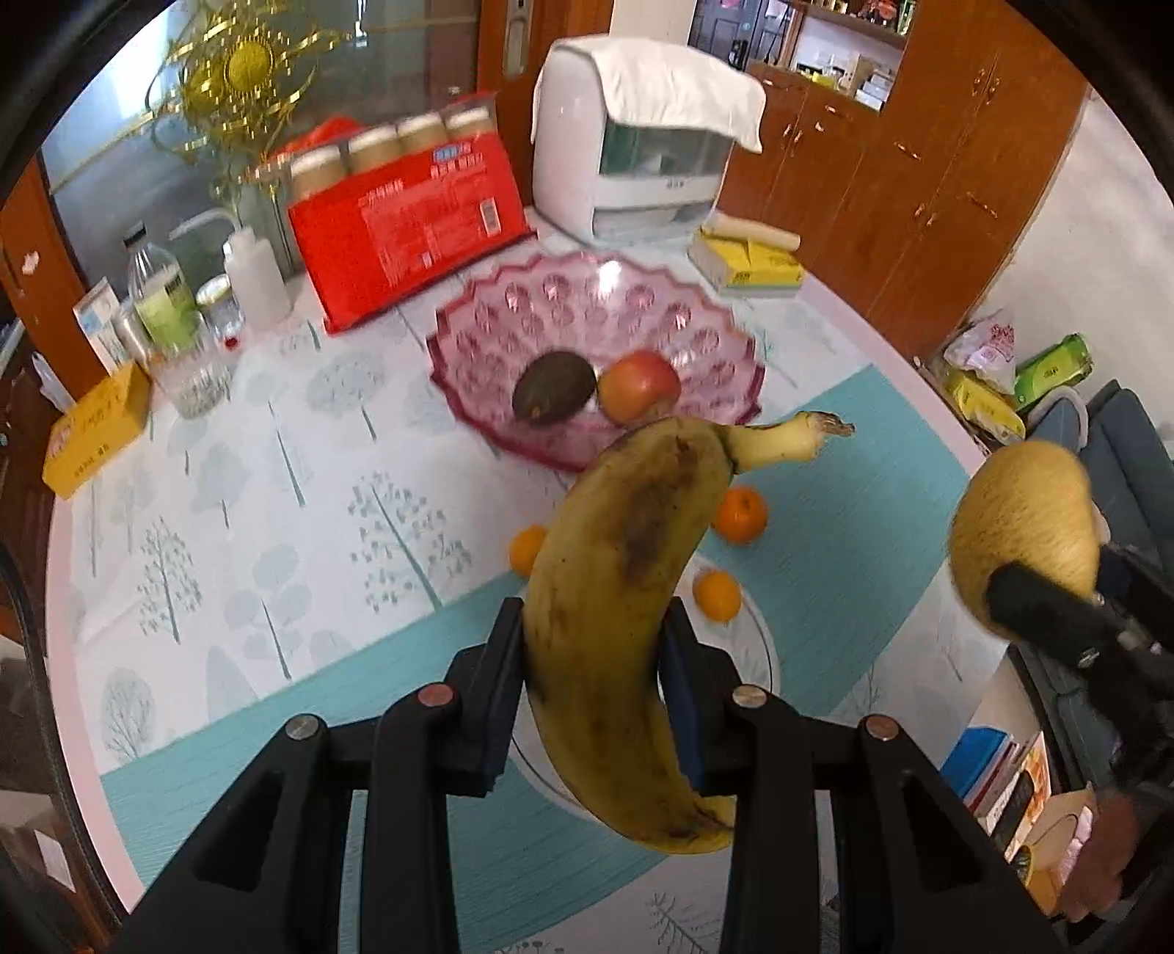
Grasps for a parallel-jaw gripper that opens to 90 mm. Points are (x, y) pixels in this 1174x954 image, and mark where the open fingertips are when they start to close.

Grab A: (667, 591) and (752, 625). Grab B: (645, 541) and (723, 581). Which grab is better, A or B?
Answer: A

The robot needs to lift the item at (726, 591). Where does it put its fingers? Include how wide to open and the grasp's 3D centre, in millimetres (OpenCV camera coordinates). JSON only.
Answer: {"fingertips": [[689, 571], [737, 632]], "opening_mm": 57, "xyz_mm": [93, 75, 312]}

